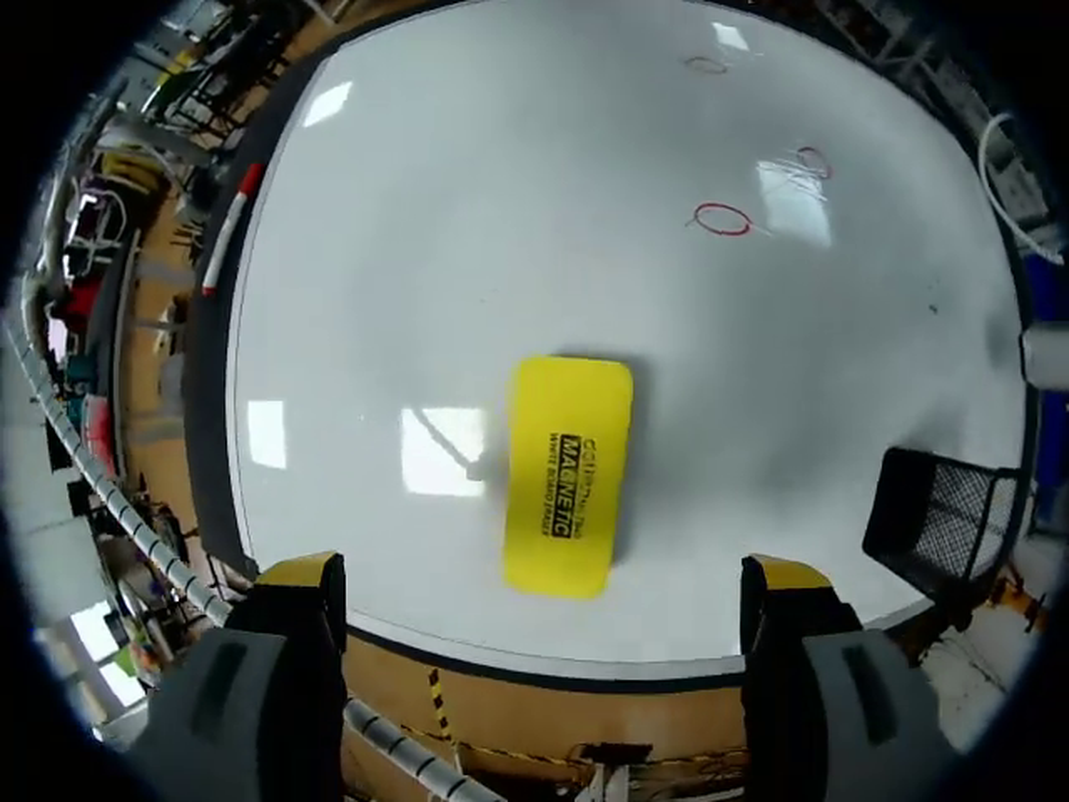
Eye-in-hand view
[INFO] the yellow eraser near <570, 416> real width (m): 0.047
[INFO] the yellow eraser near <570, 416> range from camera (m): 0.145
